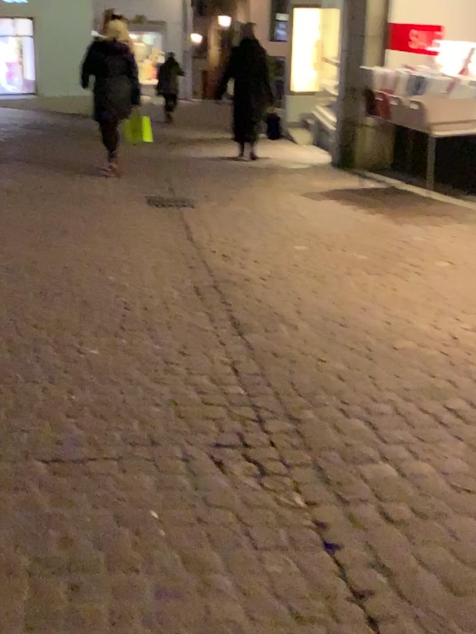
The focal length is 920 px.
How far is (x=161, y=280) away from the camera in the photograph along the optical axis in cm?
480

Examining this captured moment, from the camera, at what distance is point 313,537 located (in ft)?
8.17

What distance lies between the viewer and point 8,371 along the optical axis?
345cm

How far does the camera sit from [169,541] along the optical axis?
2.40m

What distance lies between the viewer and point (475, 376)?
3.62 metres

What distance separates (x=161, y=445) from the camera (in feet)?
9.66

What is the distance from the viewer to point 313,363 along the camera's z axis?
374 cm

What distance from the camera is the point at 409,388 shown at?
3.48 metres

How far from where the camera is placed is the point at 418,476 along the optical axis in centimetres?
283
